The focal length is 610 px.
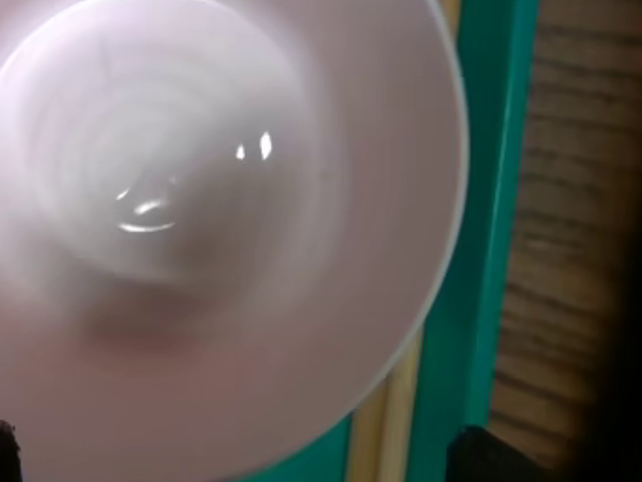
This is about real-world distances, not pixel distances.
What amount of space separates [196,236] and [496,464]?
9.0 cm

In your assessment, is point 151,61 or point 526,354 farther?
point 526,354

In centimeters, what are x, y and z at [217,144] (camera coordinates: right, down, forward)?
(-2.6, -2.4, 14.8)

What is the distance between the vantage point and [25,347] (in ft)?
0.43

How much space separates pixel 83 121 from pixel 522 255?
0.378ft

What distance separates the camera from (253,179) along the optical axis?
149mm

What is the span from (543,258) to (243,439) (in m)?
0.09

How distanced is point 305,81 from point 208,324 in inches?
2.47

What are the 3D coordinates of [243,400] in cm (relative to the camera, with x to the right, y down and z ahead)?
(-1.6, 3.3, 12.5)

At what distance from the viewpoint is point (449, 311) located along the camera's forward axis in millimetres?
155

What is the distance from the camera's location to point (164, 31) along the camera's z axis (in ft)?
0.47

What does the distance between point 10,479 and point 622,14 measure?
0.562ft

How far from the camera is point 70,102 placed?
0.14 m

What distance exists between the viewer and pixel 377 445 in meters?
0.16

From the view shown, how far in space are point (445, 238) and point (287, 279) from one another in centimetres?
4.9

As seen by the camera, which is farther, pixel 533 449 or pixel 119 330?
pixel 533 449

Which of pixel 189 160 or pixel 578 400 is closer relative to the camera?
pixel 189 160

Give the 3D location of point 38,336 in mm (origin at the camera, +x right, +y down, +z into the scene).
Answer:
(-66, 22, 135)

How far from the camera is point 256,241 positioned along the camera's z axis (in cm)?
15.0

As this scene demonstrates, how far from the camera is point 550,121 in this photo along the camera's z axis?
163mm

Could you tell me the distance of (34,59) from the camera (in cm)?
14.0
